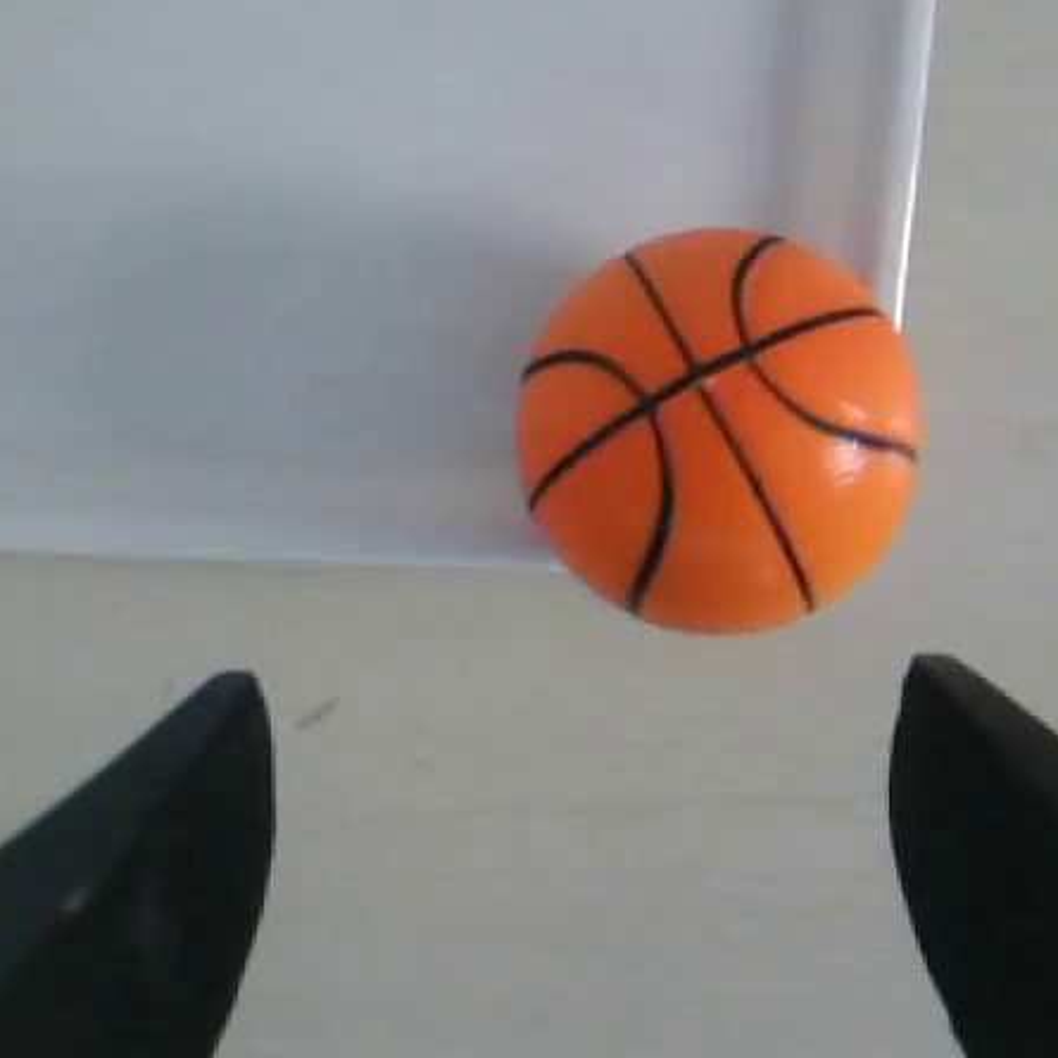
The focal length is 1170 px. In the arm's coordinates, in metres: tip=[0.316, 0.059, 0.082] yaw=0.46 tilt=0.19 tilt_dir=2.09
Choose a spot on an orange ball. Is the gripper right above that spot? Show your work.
Orange ball: pixel (716, 426)
Spot straight below the gripper: (593, 618)
Gap right in the picture ≈ 0.015 m
Gap up in the picture ≈ 0.030 m
Picture right, in the arm's axes = (cos(yaw), sin(yaw)) = (cos(0.46), sin(0.46)) = (0.896, 0.444)
Picture up, in the arm's axes = (-sin(yaw), cos(yaw)) = (-0.444, 0.896)
Move = gap right × picture right + gap up × picture up = 0.015 × (0.896, 0.444) + 0.030 × (-0.444, 0.896) = (0.000, 0.034) m
Goal = tip + move = (0.316, 0.059) + (0.000, 0.034) = (0.316, 0.093) m
Length of the move = √(0.000² + 0.034²) = 0.034 m
Lined up (within 0.02 m)? 0.034 ≥ 0.02, so no
